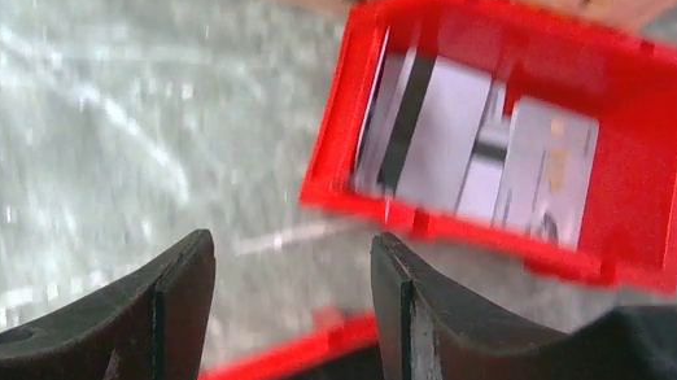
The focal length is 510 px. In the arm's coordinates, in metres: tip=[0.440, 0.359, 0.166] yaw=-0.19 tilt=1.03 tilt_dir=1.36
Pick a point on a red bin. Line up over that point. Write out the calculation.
Red bin: pixel (643, 87)
Going straight down, the gripper lands at: (296, 244)
Error right in the picture: about 0.185 m
Error up in the picture: about 0.082 m
Picture right, in the arm's axes = (cos(yaw), sin(yaw)) = (cos(-0.19), sin(-0.19)) = (0.982, -0.189)
Picture up, in the arm's axes = (-sin(yaw), cos(yaw)) = (0.189, 0.982)
Move = error right * picture right + error up * picture up = 0.185 * (0.982, -0.189) + 0.082 * (0.189, 0.982) = (0.197, 0.046) m
New position = tip + move = (0.440, 0.359) + (0.197, 0.046) = (0.637, 0.405) m
Length of the move = sqrt(0.197^2 + 0.046^2) = 0.202 m
Lined up before moving (within 0.02 m)? 0.202 >= 0.02, so no
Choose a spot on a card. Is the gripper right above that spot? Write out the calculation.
Card: pixel (549, 167)
Going straight down, the gripper lands at: (296, 244)
Error right in the picture: about 0.153 m
Error up in the picture: about 0.046 m
Picture right, in the arm's axes = (cos(yaw), sin(yaw)) = (cos(-0.19), sin(-0.19)) = (0.982, -0.189)
Picture up, in the arm's axes = (-sin(yaw), cos(yaw)) = (0.189, 0.982)
Move = error right * picture right + error up * picture up = 0.153 * (0.982, -0.189) + 0.046 * (0.189, 0.982) = (0.159, 0.016) m
New position = tip + move = (0.440, 0.359) + (0.159, 0.016) = (0.599, 0.375) m
Length of the move = sqrt(0.159^2 + 0.016^2) = 0.160 m
Lined up (within 0.02 m)? 0.160 >= 0.02, so no
